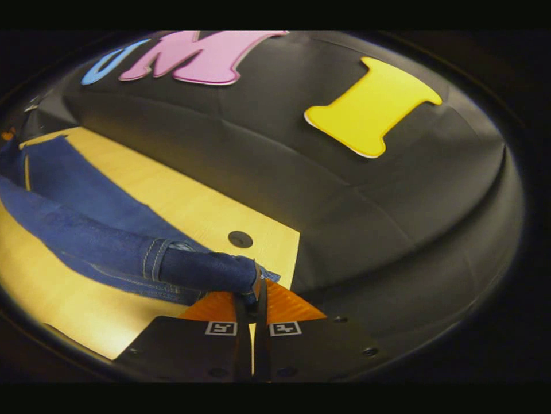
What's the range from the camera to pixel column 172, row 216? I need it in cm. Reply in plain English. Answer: The depth of pixel column 172, row 216 is 43.7 centimetres.
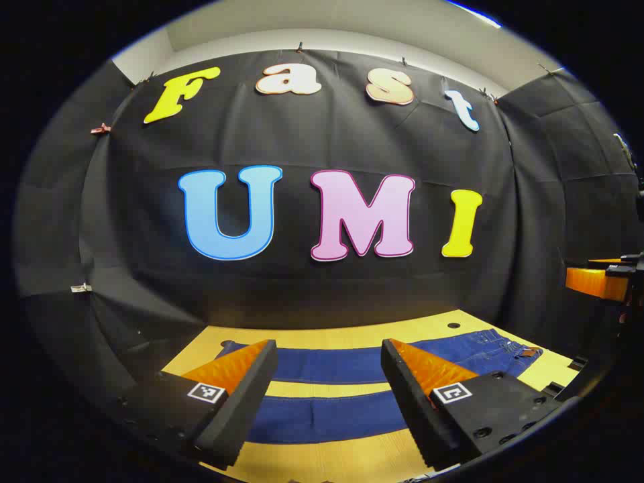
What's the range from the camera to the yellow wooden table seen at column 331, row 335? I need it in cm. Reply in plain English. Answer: The depth of the yellow wooden table seen at column 331, row 335 is 69.4 centimetres.
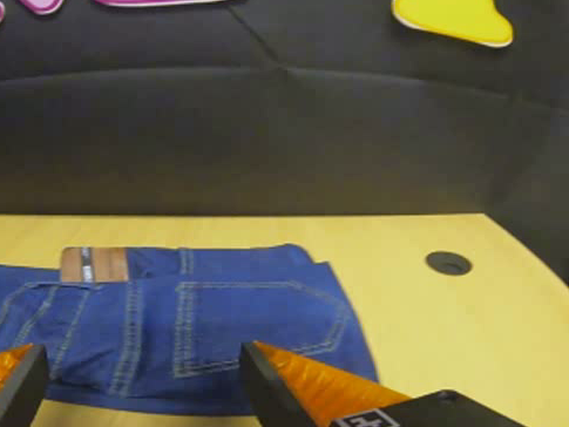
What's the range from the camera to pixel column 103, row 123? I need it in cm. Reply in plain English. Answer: The depth of pixel column 103, row 123 is 33.4 centimetres.
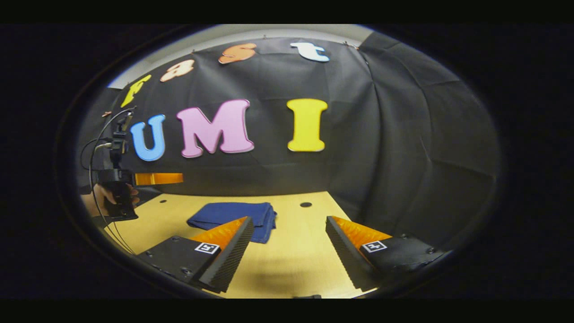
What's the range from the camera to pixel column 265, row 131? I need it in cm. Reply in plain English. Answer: The depth of pixel column 265, row 131 is 54.2 centimetres.
